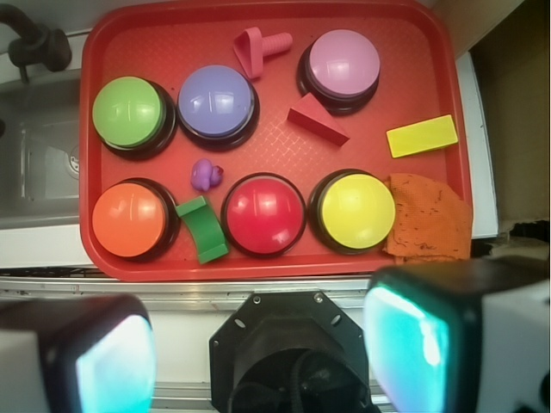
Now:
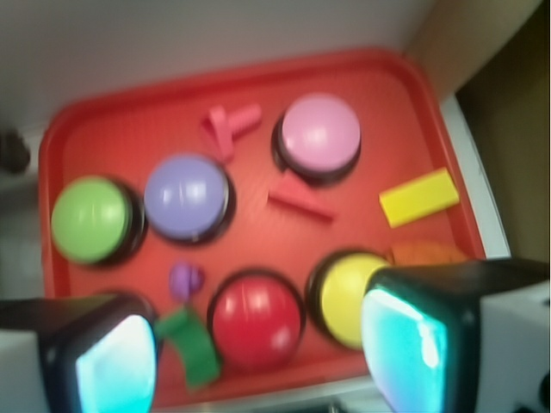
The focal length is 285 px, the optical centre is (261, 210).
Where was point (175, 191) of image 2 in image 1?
[205, 98]
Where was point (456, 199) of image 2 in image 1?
[455, 143]
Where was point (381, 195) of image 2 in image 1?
[389, 130]
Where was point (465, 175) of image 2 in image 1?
[467, 127]
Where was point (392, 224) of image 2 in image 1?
[394, 155]
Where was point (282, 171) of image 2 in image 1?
[303, 95]
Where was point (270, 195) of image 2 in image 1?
[290, 114]
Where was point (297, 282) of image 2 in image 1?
[303, 191]
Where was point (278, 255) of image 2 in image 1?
[289, 168]
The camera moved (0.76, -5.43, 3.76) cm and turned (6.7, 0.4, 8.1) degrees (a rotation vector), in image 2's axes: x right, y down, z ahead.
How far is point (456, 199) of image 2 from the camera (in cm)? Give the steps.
Match in image 1: (455, 143)
Lens distortion: too large to triangulate
Depth ≈ 25.9 cm
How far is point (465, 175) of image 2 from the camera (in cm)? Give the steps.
Match in image 1: (467, 127)
Lens distortion: too large to triangulate
Depth ≈ 28.8 cm
